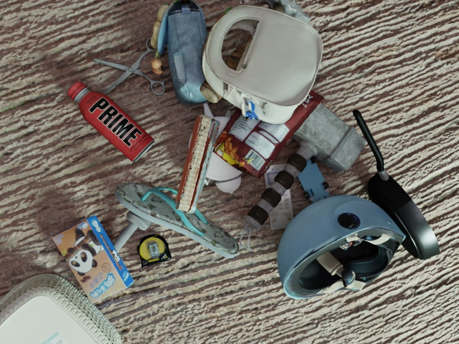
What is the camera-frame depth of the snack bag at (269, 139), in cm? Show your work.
Edge pixels: (313, 91), (247, 173)
True size across the view: about 19.7 cm
Size in pixels = sqrt((313 - 247)^2 + (173 - 91)^2) = 105 px
Focal length: about 500 px
Depth = focal length * true size / size in pixels = 500 * 19.7 / 105 = 93.8 cm
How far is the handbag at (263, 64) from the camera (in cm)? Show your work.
Edge pixels: (204, 47), (315, 80)
True size across the view: about 20.9 cm
Size in pixels = sqrt((315 - 204)^2 + (80 - 47)^2) = 116 px
Depth = focal length * true size / size in pixels = 500 * 20.9 / 116 = 90.1 cm
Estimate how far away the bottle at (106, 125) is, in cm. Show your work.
Edge pixels: (71, 86), (145, 152)
True size across the view: about 19.0 cm
Size in pixels = sqrt((145 - 71)^2 + (152 - 86)^2) = 99 px
Depth = focal length * true size / size in pixels = 500 * 19.0 / 99 = 96.0 cm
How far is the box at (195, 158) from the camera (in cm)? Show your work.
Edge pixels: (209, 116), (184, 213)
True size across the view: about 18.3 cm
Size in pixels = sqrt((209 - 184)^2 + (213 - 116)^2) = 100 px
Depth = focal length * true size / size in pixels = 500 * 18.3 / 100 = 91.5 cm
